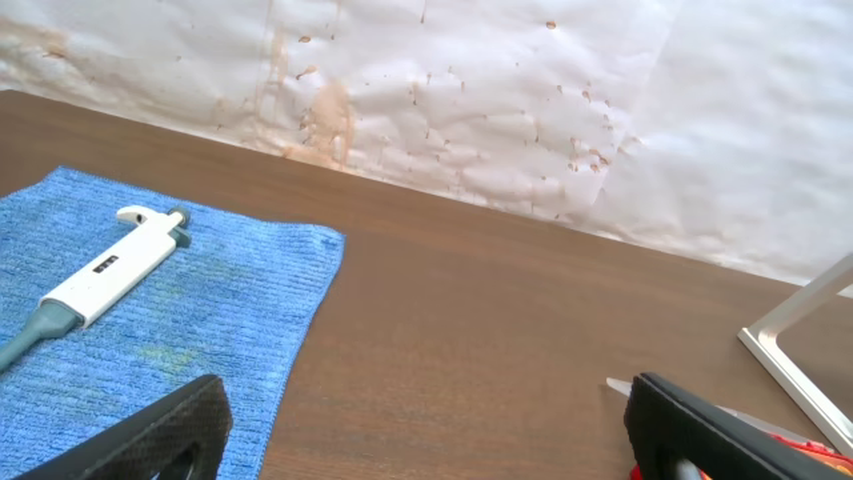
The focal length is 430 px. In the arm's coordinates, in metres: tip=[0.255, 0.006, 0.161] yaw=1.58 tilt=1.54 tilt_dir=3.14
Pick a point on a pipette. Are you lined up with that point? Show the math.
Pipette: at (108, 272)
Spot straight below the gripper: below the picture
Error right in the picture ~ -0.200 m
Error up in the picture ~ 0.175 m
Picture right, in the arm's axes = (cos(yaw), sin(yaw)) = (cos(1.58), sin(1.58)) = (-0.009, 1.000)
Picture up, in the arm's axes = (-sin(yaw), cos(yaw)) = (-1.000, -0.009)
Move = error right * picture right + error up * picture up = -0.200 * (-0.009, 1.000) + 0.175 * (-1.000, -0.009) = (-0.173, -0.202) m
New position = tip + move = (0.255, 0.006) + (-0.173, -0.202) = (0.082, -0.196) m
Length of the move = sqrt((-0.173)**2 + (-0.202)**2) = 0.266 m
Lined up (within 0.02 m)? 0.266 >= 0.02, so no
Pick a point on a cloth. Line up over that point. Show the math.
Cloth: at (253, 307)
Spot straight below the gripper: below the picture
Error right in the picture ~ -0.102 m
Error up in the picture ~ 0.195 m
Picture right, in the arm's axes = (cos(yaw), sin(yaw)) = (cos(1.58), sin(1.58)) = (-0.009, 1.000)
Picture up, in the arm's axes = (-sin(yaw), cos(yaw)) = (-1.000, -0.009)
Move = error right * picture right + error up * picture up = -0.102 * (-0.009, 1.000) + 0.195 * (-1.000, -0.009) = (-0.194, -0.104) m
New position = tip + move = (0.255, 0.006) + (-0.194, -0.104) = (0.061, -0.098) m
Length of the move = sqrt((-0.194)**2 + (-0.104)**2) = 0.220 m
Lined up already (within 0.02 m)? 0.220 >= 0.02, so no
